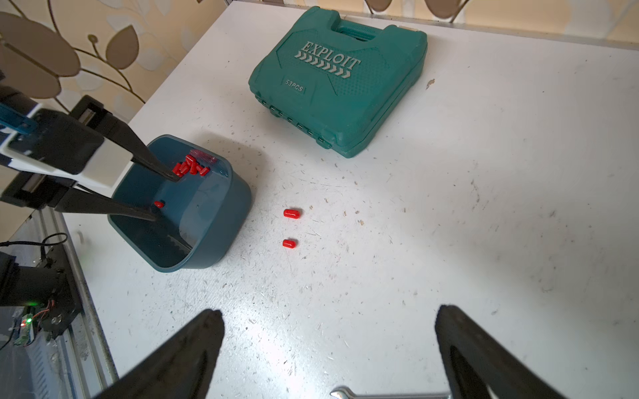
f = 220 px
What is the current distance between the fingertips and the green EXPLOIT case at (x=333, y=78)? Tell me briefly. The green EXPLOIT case at (x=333, y=78) lies roughly 31.2 cm from the fingertips.
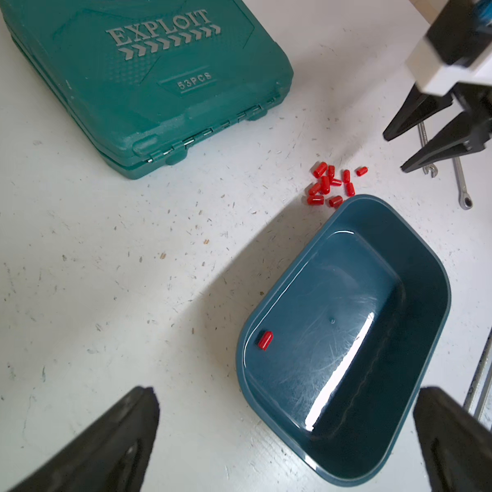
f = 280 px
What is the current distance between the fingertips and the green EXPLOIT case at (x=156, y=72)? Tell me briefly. The green EXPLOIT case at (x=156, y=72) lies roughly 30.2 cm from the fingertips.
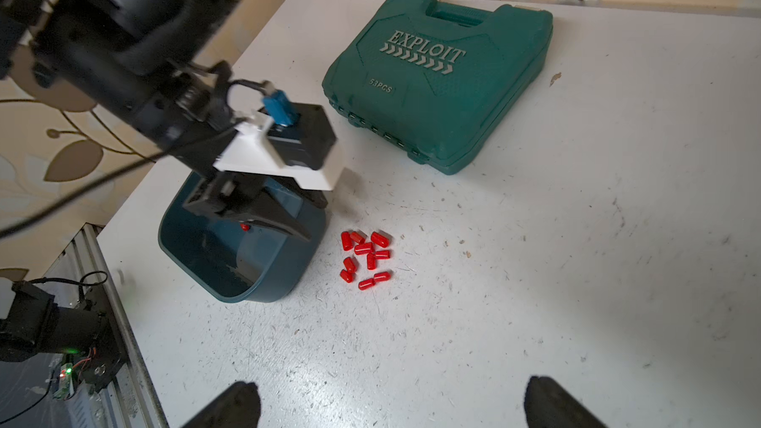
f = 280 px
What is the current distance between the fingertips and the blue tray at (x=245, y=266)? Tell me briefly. The blue tray at (x=245, y=266) lies roughly 36.9 cm from the fingertips.
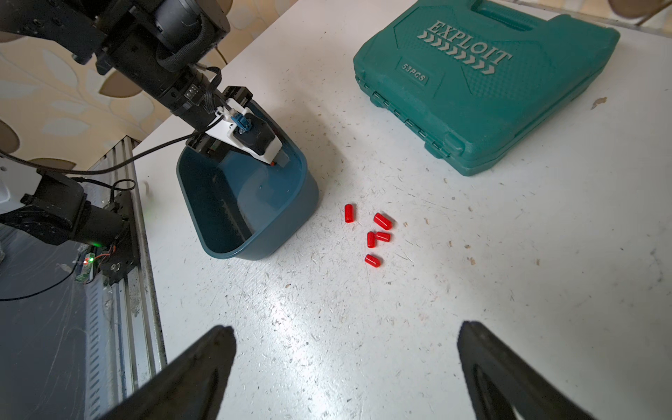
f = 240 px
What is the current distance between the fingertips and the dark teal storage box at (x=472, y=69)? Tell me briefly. The dark teal storage box at (x=472, y=69) lies roughly 29.9 cm from the fingertips.
